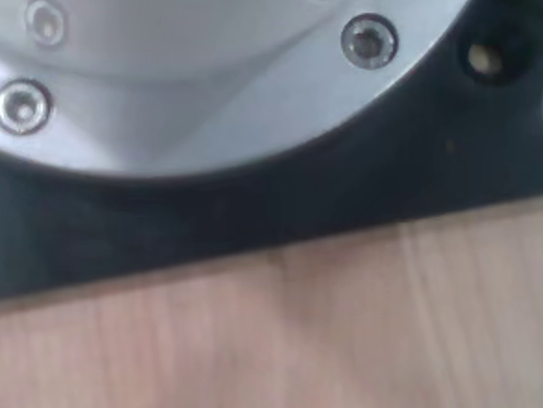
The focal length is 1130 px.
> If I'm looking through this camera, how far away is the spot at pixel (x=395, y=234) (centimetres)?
18.7
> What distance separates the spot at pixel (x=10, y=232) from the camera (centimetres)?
17.7
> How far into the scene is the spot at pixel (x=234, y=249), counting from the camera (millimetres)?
180
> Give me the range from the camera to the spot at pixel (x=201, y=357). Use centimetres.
18.1
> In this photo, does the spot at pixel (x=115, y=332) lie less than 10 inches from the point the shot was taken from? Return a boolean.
True
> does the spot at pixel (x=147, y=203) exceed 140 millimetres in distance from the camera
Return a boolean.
True
